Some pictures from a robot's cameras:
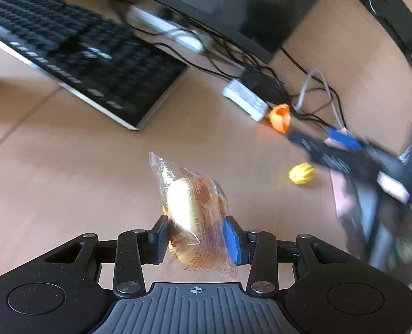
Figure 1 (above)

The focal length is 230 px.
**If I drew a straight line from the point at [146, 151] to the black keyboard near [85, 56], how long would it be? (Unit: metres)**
0.140 meters

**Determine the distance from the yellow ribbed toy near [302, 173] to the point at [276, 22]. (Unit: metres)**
0.229 meters

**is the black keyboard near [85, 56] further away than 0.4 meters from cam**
No

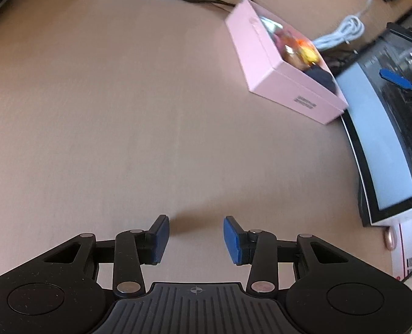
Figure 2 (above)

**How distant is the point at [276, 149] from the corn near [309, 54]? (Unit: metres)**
0.251 meters

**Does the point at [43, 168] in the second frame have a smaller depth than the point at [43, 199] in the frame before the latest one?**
Yes

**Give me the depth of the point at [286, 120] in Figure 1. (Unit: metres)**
0.393 meters

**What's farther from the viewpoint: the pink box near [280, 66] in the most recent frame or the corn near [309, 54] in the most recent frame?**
The corn

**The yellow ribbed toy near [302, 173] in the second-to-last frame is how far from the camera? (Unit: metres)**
0.327 meters

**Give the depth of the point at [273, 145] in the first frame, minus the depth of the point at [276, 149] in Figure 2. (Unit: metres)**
0.084 meters

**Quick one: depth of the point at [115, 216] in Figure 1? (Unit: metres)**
0.192 meters

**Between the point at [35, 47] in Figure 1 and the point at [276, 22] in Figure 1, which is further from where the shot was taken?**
The point at [276, 22] in Figure 1

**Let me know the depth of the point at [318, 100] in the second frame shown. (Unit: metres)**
0.331 meters

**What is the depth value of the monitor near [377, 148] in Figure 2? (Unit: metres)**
0.354 meters

